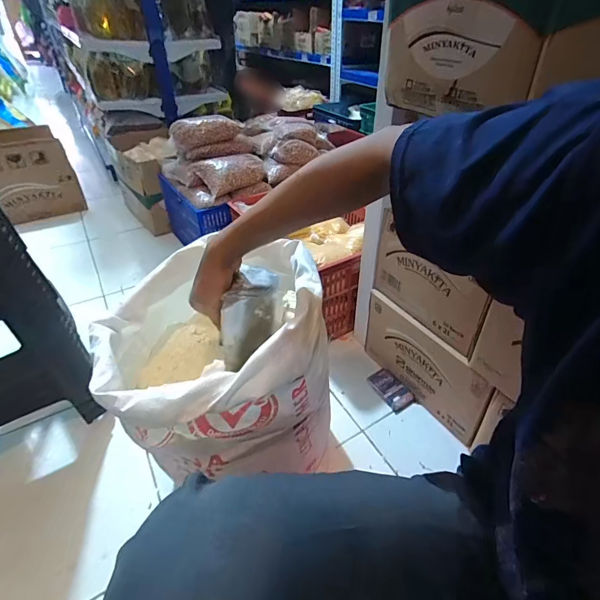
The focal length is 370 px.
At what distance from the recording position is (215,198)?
1.151m

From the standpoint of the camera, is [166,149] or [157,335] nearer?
[157,335]

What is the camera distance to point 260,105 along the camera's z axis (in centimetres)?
249.2

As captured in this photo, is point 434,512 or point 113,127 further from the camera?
point 113,127

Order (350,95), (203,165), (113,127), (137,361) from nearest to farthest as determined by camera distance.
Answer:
(137,361) → (203,165) → (113,127) → (350,95)

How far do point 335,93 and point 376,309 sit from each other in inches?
75.60

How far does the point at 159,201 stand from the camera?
4.700 feet

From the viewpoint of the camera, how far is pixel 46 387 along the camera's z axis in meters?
0.762

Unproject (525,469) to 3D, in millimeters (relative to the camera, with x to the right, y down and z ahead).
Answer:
(167, 124, 270)

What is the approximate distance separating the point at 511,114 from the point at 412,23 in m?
0.324

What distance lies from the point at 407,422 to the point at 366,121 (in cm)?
149.0

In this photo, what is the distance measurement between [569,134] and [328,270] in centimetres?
67.9

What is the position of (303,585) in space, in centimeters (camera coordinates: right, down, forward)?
(0.3, 15.4, 21.3)

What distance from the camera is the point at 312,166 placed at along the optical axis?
0.412 metres

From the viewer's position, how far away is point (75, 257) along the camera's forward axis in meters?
1.428

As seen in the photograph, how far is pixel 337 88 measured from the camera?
2.224m

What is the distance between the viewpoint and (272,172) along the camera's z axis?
124.9 cm

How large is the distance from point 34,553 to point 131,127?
1.694m

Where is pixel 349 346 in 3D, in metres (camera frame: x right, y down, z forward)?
(0.139, 0.125, 1.023)

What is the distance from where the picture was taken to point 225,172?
1145 mm

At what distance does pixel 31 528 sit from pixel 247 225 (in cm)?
65.5

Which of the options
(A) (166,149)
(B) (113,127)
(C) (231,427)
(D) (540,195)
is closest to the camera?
(D) (540,195)

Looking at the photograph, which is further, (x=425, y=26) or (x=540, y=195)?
(x=425, y=26)
